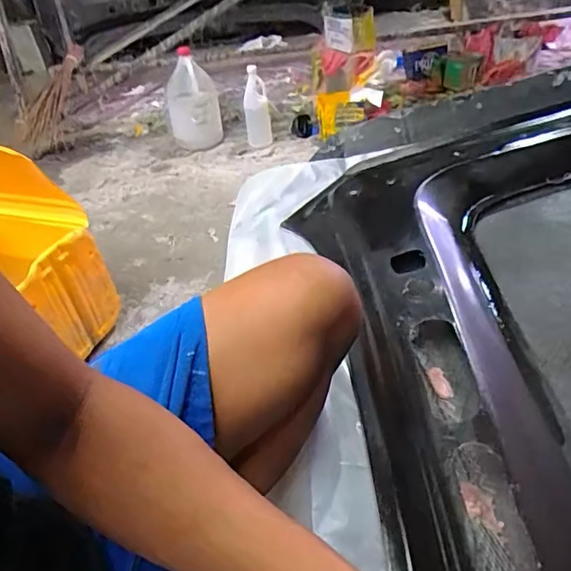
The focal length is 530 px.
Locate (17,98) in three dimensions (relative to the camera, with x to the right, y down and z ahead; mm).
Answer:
(-903, -631, 1782)

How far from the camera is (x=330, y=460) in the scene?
1.699 feet

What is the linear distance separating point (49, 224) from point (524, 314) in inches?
34.76

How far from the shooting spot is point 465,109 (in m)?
0.903

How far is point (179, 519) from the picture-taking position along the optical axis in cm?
31.3

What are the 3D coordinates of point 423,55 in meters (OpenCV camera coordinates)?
(0.547, -0.913, 2.097)

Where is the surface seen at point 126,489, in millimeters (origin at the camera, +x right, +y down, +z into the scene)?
(-97, 125, 322)

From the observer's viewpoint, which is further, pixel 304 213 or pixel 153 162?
pixel 153 162

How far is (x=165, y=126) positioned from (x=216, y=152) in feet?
1.133

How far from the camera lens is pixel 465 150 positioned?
2.750 ft

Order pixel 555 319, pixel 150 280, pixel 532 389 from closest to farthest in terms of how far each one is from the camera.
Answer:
pixel 532 389, pixel 555 319, pixel 150 280

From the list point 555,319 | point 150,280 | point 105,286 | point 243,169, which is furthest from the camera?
point 243,169

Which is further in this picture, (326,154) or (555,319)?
(326,154)

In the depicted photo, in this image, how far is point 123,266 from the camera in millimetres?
1357

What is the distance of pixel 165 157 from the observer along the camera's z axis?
1866mm

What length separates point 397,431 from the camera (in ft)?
1.750

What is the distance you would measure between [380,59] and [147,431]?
1.679m

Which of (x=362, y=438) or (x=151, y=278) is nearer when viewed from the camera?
(x=362, y=438)

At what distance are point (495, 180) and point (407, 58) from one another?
5.076ft

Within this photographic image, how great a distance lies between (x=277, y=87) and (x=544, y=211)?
5.961 ft

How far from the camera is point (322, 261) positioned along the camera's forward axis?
50.0 cm

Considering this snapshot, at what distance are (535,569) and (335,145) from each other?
0.709 meters

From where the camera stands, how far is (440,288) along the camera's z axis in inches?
24.52
